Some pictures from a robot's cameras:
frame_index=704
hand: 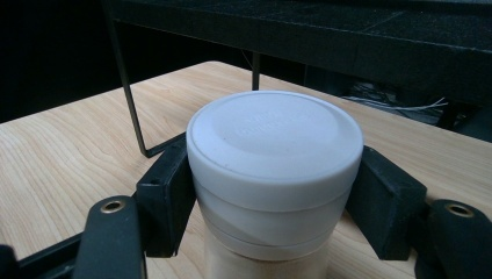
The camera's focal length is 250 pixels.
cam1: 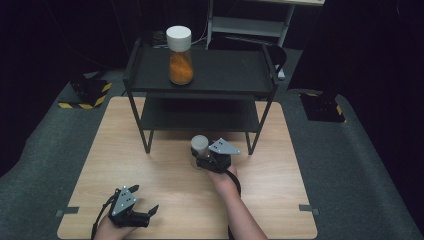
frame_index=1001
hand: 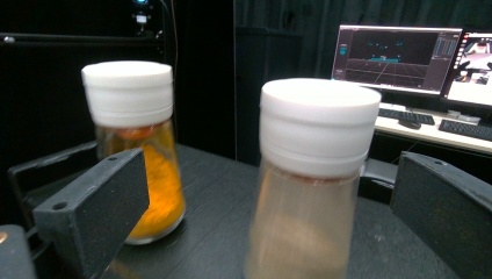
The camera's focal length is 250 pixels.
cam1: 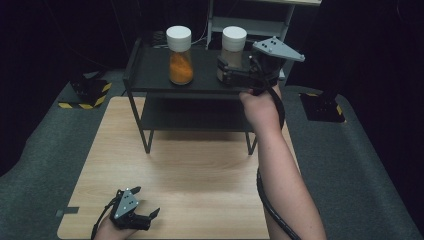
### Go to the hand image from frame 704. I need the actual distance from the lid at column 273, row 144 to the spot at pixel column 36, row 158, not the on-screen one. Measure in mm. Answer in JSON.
{"estimate_mm": 350}

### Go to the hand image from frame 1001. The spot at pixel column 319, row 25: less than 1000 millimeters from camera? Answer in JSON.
{"estimate": false}

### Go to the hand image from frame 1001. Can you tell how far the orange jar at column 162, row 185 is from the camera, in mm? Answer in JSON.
{"estimate_mm": 190}

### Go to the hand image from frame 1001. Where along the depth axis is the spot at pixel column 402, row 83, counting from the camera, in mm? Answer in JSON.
{"estimate_mm": 1511}

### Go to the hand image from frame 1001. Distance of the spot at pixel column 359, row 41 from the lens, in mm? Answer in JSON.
{"estimate_mm": 1567}

